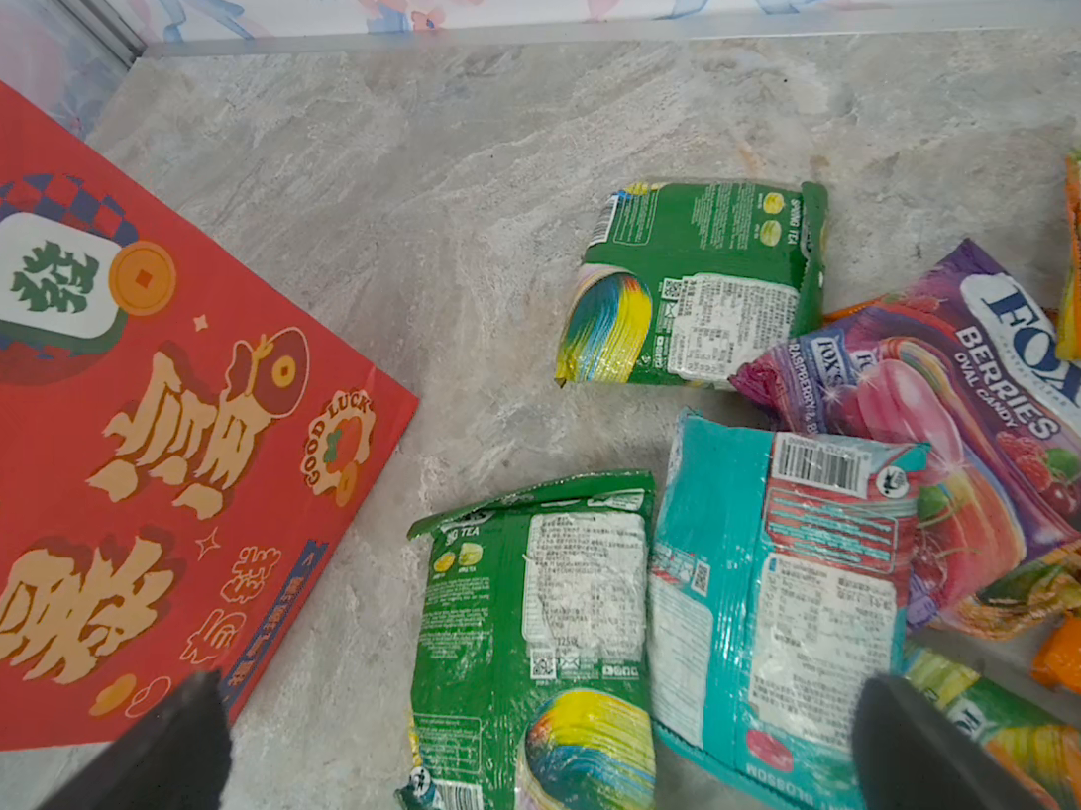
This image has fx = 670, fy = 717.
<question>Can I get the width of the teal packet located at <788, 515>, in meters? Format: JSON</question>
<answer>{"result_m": 0.105}</answer>
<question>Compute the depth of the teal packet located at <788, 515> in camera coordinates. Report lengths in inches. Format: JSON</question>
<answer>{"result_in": 10.6}</answer>
